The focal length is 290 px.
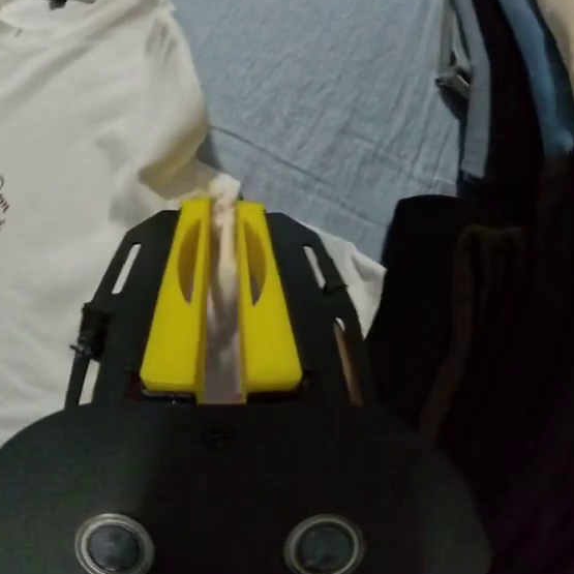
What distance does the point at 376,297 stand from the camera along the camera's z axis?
195 mm

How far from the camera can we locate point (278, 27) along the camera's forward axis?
0.152m

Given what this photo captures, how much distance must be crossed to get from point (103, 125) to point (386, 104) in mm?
206

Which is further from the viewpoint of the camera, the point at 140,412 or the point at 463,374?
the point at 463,374

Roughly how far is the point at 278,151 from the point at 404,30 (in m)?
0.154

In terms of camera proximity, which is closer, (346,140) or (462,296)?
(462,296)

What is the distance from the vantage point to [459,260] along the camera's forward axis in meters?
0.141

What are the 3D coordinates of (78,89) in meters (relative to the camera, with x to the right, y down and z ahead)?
(-0.150, -0.140, 0.138)

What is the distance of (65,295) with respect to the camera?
17.5cm

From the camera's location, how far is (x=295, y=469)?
0.051 metres

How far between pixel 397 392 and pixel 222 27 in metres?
0.268

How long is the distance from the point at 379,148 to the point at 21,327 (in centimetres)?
31.9

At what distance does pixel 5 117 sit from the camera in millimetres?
130

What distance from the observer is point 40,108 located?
0.136 metres

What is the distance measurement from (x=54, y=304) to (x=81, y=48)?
20.7cm

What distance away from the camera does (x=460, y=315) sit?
0.458 ft

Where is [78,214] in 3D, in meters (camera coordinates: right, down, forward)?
(-0.146, -0.045, 0.163)

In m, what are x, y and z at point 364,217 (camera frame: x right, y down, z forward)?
(0.055, -0.046, 0.195)

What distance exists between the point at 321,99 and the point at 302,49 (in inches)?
1.64

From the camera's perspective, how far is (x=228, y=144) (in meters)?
0.169

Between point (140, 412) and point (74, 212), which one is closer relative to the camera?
point (140, 412)
